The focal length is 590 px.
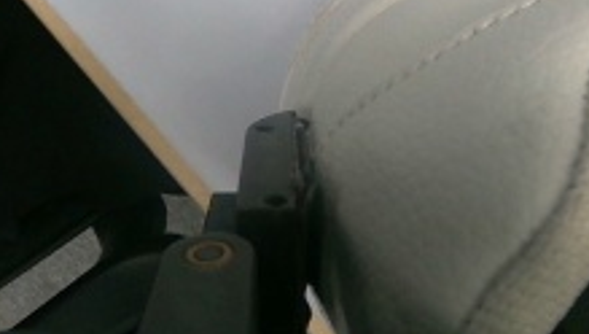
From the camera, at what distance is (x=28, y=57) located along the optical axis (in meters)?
0.249

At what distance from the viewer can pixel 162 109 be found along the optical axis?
163 millimetres

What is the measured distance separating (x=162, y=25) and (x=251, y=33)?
24 mm

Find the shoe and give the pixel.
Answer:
(480,168)

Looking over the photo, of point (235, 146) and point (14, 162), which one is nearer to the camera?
point (235, 146)

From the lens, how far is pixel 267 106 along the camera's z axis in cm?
16.1

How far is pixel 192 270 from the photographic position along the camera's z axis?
0.230 feet

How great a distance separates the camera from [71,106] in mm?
261

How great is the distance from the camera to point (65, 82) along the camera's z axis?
10.04 inches

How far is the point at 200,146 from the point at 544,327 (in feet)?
0.388

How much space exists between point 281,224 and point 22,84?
212 millimetres

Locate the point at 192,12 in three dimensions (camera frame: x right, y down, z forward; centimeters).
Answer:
(-2.7, -4.1, 15.3)

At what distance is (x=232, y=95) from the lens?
0.527 feet

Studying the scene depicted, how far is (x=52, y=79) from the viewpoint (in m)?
0.254

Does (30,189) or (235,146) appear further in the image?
(30,189)

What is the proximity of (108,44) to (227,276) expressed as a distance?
0.352 feet

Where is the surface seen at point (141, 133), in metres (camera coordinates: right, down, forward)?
(-0.043, -0.010, 0.165)
